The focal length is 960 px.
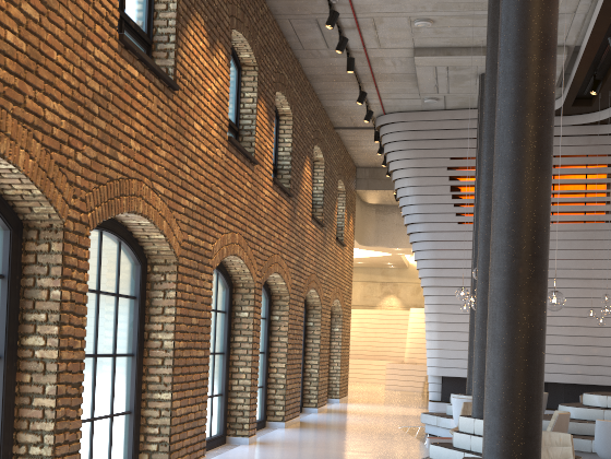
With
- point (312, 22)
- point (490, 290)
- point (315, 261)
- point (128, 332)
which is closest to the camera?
point (490, 290)

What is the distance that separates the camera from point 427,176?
19.5 metres

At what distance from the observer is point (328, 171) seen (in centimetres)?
2063

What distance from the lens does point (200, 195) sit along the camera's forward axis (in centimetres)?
1045

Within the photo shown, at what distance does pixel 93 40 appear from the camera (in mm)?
7401

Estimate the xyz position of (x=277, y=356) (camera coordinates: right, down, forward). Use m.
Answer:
(-0.47, 2.14, 16.07)

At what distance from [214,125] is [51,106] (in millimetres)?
4436

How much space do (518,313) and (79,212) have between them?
129 inches

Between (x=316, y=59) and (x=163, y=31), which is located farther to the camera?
(x=316, y=59)

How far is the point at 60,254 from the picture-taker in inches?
270

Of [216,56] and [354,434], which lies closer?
[216,56]

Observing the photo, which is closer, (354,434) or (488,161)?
(488,161)

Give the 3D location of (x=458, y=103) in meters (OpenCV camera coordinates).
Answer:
(2.92, -2.38, 18.83)

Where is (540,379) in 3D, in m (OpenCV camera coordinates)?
(1.51, 0.96, 6.15)

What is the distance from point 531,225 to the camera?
6.21 m

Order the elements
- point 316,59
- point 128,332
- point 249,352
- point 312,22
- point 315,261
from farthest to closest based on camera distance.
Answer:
1. point 315,261
2. point 316,59
3. point 312,22
4. point 249,352
5. point 128,332

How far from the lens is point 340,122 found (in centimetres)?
2081

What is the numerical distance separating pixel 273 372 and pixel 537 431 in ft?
33.5

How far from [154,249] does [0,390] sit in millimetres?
3119

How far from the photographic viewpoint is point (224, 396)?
42.9ft

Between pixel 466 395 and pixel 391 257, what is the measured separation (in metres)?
19.9

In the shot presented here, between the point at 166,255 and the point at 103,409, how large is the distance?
1.74 m

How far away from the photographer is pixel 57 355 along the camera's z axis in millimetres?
6754
